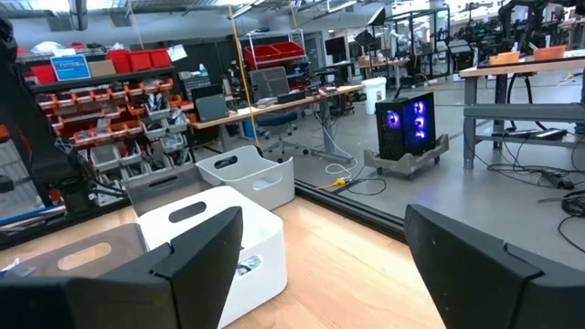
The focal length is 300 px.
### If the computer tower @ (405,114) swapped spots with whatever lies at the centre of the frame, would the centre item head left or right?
right

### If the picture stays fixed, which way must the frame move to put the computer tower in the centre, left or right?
right

